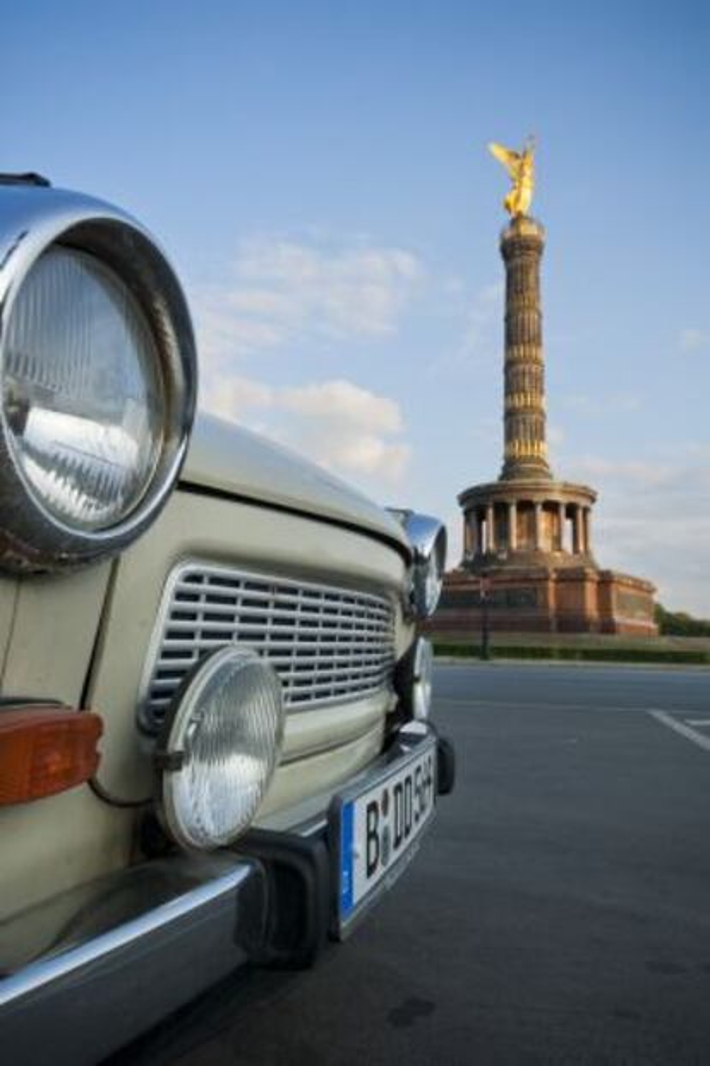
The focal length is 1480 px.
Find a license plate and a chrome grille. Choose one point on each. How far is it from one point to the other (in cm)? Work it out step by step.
License plate: pixel (381, 831), depth ≈ 175.6 cm
Chrome grille: pixel (275, 629), depth ≈ 171.5 cm
Gap across the image ≈ 27.4 cm
Depth gap = 175.6 - 171.5 = 4.1 cm
Distance = √(gap across the image² + depth gap²) = √(27.4² + 4.1²) = 27.7 cm
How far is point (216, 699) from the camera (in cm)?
147.1
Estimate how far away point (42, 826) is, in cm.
134.9
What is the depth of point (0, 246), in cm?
123.0
